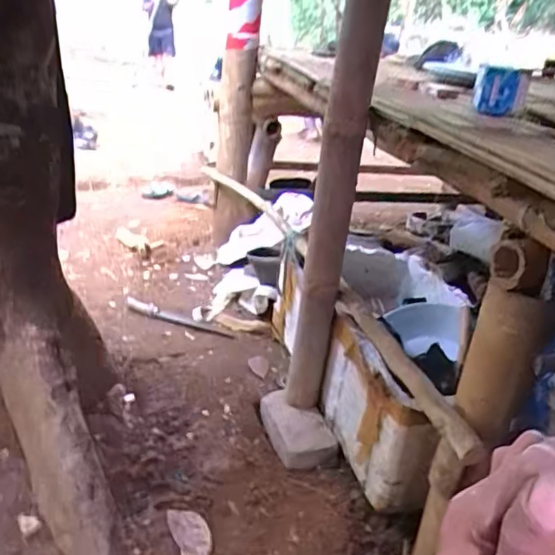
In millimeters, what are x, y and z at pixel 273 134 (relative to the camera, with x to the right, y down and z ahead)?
(-13, -491, 1934)

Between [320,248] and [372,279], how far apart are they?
1.621 feet

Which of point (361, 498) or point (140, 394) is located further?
point (140, 394)

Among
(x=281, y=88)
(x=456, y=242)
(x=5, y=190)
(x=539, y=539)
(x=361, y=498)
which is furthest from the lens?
(x=456, y=242)

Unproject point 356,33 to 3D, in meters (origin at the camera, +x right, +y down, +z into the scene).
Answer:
(0.120, -0.370, 0.854)

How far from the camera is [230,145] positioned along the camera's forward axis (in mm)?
1910

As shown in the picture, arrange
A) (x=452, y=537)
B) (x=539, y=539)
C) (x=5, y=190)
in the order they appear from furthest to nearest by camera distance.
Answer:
(x=5, y=190), (x=452, y=537), (x=539, y=539)

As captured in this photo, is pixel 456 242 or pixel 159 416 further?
pixel 456 242

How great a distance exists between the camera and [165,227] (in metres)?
2.25

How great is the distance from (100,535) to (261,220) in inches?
44.42

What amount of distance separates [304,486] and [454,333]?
0.45 metres

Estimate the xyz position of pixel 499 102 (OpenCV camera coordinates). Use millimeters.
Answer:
(405, -321, 1030)

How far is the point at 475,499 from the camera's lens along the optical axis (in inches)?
8.95

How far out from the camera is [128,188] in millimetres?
2778

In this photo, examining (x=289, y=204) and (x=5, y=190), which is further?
(x=289, y=204)

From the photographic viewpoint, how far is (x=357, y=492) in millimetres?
1053

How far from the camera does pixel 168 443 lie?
44.22 inches

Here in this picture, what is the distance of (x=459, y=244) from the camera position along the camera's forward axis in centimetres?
208.6

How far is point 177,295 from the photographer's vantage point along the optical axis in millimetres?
1793

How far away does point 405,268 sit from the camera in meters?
1.60

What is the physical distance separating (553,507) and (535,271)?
0.53 meters

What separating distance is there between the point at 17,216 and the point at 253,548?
675 mm

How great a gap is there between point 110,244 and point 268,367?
89.1 centimetres
